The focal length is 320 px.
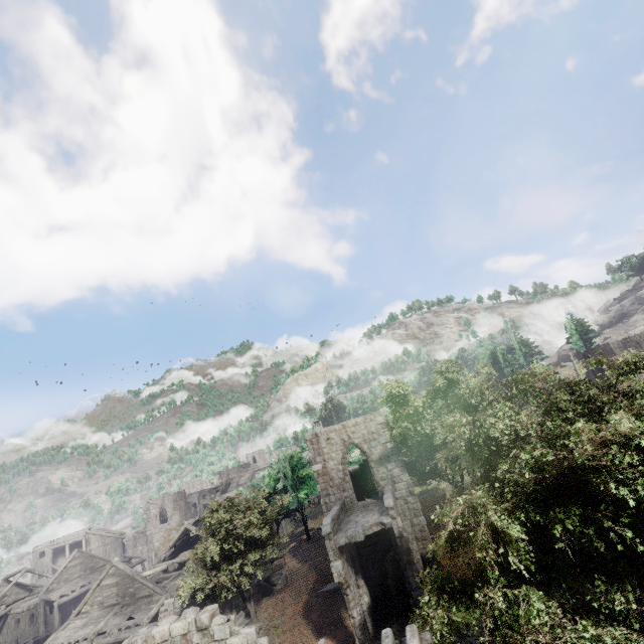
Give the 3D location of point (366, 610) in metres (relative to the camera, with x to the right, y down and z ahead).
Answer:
(2.43, 15.65, 17.48)

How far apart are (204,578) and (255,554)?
10.1ft

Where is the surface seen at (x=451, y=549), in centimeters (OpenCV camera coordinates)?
(386, 681, 962)

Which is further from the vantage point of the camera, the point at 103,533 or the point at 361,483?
the point at 103,533

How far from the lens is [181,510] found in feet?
181

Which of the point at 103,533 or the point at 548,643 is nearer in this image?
the point at 548,643

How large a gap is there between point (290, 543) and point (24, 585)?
4109 cm

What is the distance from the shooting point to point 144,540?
55.0m

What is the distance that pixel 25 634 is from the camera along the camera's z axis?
3403 centimetres

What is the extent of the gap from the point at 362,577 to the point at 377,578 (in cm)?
145

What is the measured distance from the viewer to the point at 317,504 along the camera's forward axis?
58.2m

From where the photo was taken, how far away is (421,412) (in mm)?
20781

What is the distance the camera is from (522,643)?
6.78 meters

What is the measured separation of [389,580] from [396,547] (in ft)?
6.51

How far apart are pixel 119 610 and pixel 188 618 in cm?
2086

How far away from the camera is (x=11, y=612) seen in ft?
116

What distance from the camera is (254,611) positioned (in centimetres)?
2072

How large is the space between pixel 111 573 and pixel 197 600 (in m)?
13.1

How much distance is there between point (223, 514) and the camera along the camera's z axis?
20.5 m

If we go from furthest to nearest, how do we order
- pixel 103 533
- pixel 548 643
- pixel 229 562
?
pixel 103 533
pixel 229 562
pixel 548 643

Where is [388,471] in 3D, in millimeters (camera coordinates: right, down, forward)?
(4397, 9818, 21156)

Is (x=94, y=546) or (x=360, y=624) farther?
(x=94, y=546)

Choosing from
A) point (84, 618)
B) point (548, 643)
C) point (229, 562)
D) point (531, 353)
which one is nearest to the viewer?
point (548, 643)
